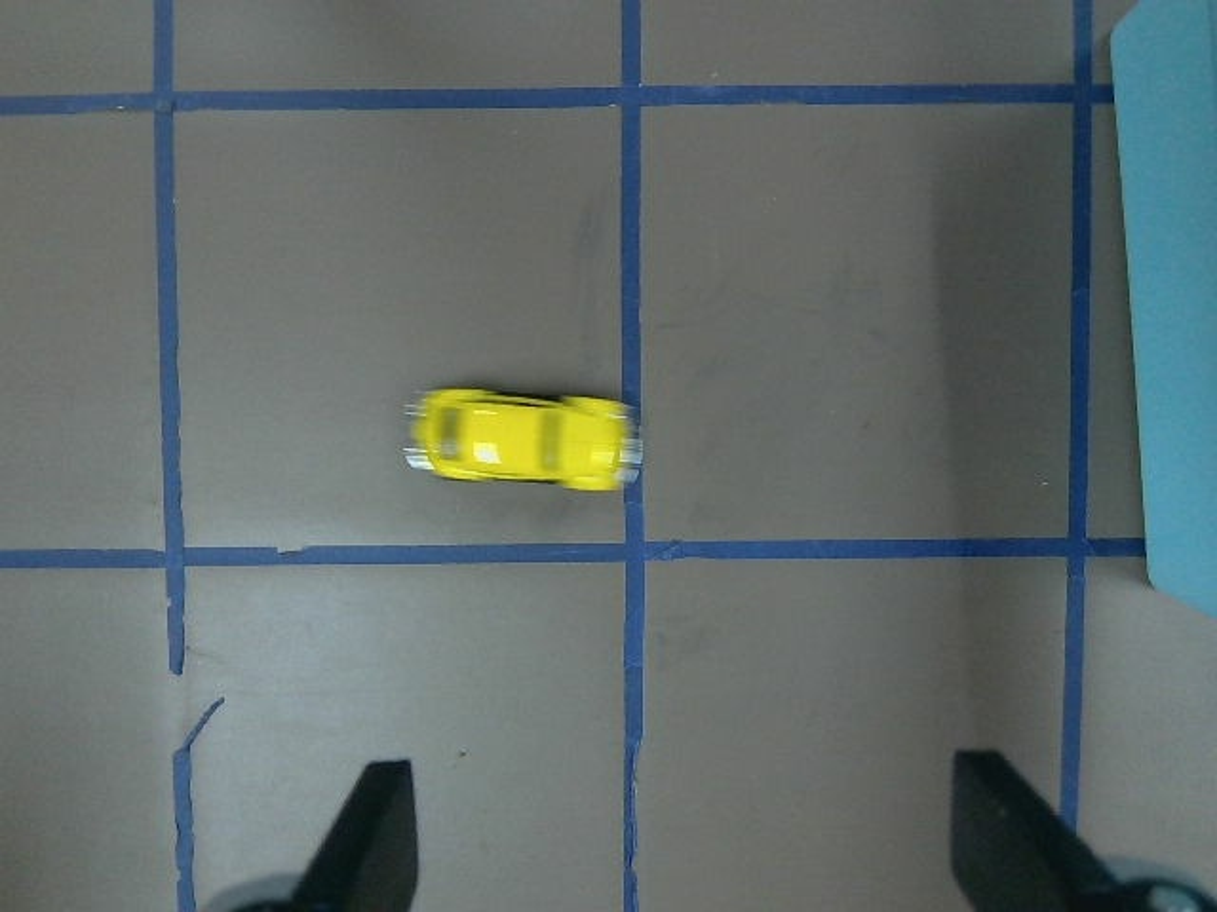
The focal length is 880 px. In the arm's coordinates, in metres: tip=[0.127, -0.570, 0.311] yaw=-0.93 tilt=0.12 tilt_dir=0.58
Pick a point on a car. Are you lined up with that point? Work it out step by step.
Car: pixel (476, 436)
Going straight down, the gripper lands at: (633, 567)
Gap right in the picture ≈ -0.079 m
Gap up in the picture ≈ 0.071 m
Picture right, in the arm's axes = (cos(yaw), sin(yaw)) = (cos(-0.93), sin(-0.93)) = (0.598, -0.802)
Picture up, in the arm's axes = (-sin(yaw), cos(yaw)) = (0.802, 0.598)
Move = gap right · picture right + gap up · picture up = -0.079 · (0.598, -0.802) + 0.071 · (0.802, 0.598) = (0.010, 0.106) m
Target = tip + move = (0.127, -0.570) + (0.010, 0.106) = (0.137, -0.464) m
Length of the move = √(0.010² + 0.106²) = 0.106 m
Lined up (within 0.02 m)? 0.106 ≥ 0.02, so no
